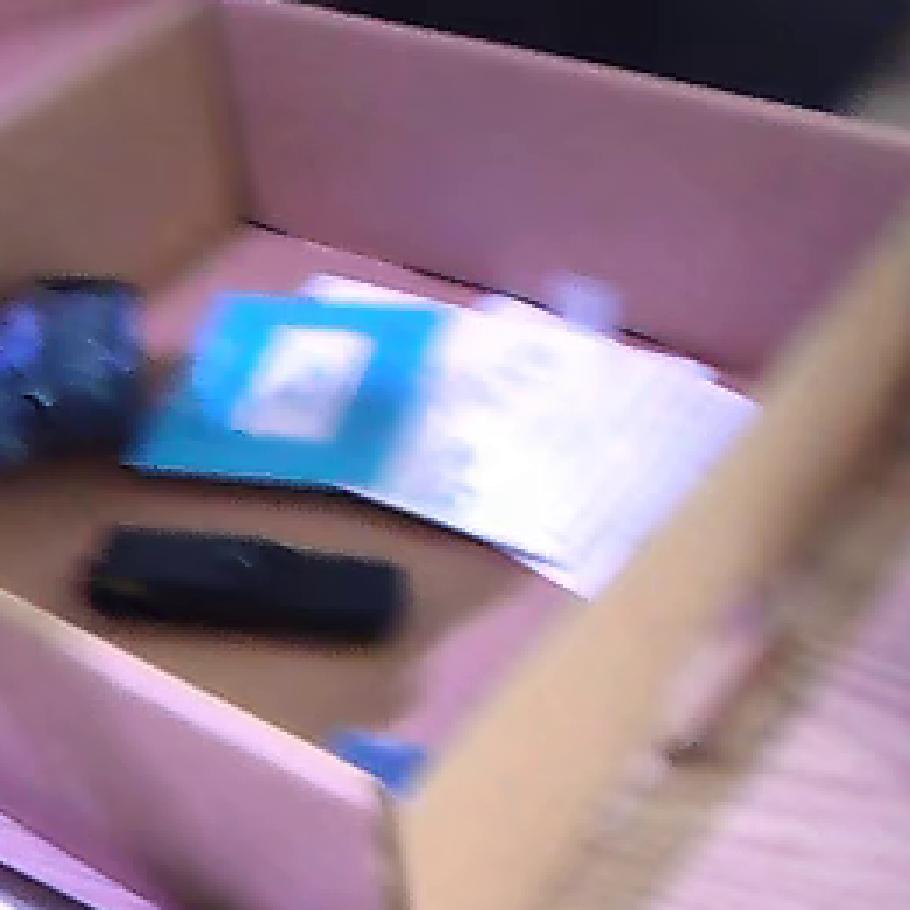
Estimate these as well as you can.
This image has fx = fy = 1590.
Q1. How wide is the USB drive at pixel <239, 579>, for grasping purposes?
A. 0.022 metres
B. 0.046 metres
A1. A.

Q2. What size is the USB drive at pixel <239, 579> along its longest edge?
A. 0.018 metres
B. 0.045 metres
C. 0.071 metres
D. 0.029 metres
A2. C.

